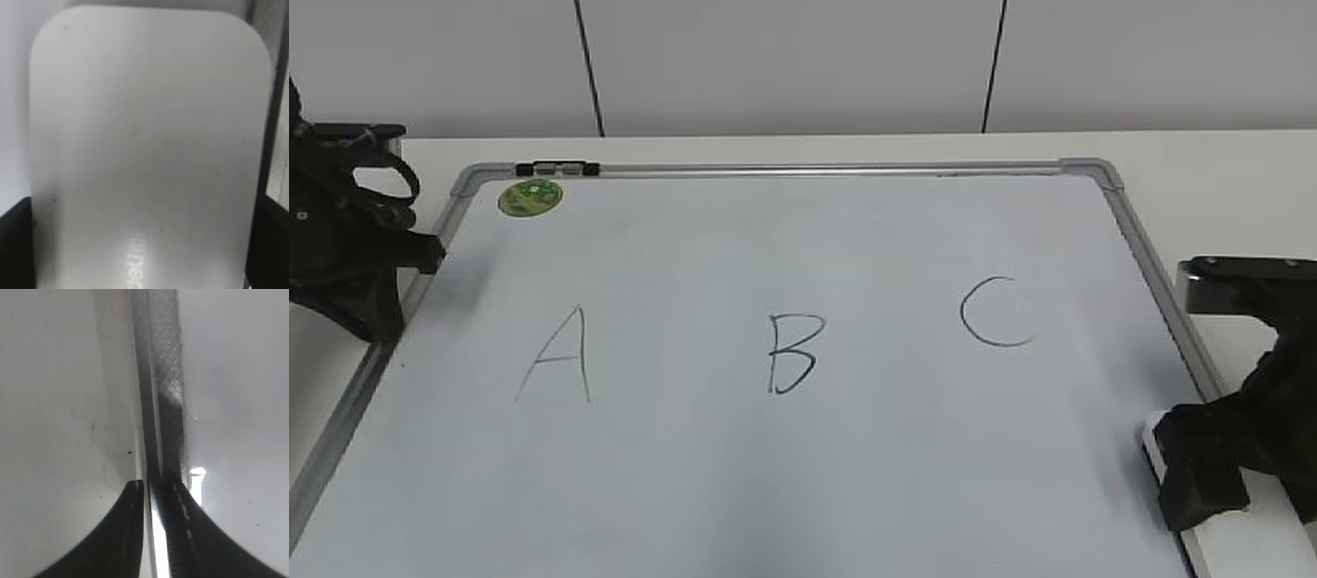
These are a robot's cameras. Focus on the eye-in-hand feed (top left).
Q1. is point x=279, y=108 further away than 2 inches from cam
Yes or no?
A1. yes

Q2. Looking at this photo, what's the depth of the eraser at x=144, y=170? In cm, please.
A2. roughly 10.0 centimetres

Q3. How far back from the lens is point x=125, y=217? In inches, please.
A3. roughly 4.1 inches

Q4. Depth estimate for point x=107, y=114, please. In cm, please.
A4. roughly 9.8 centimetres

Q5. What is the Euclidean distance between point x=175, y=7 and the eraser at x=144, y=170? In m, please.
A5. roughly 0.054 metres

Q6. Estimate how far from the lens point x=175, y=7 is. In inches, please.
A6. roughly 4.6 inches

